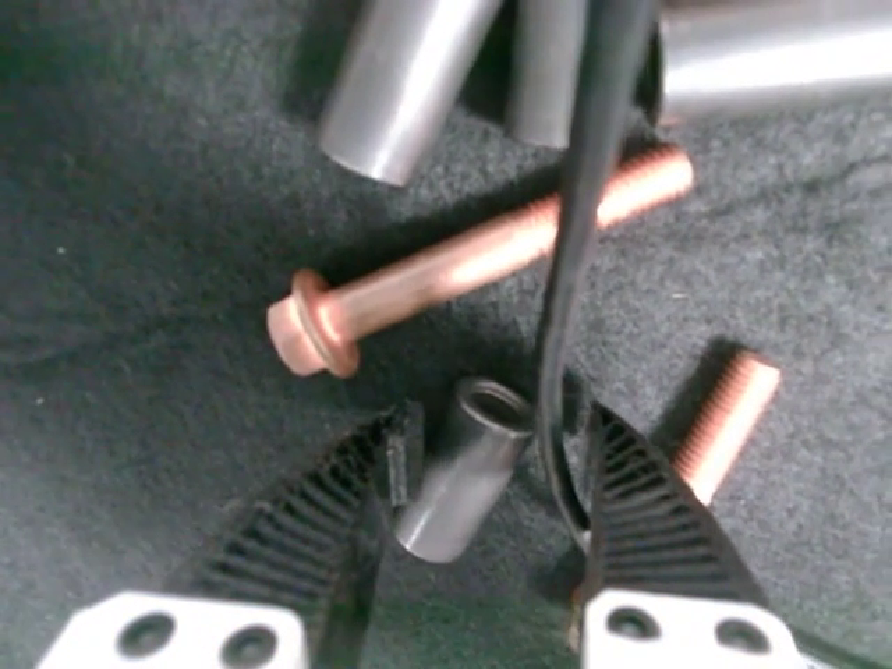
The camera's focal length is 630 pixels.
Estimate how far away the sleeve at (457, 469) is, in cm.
12.9
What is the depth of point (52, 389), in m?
0.16
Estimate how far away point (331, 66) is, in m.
0.12
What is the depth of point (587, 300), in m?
0.13
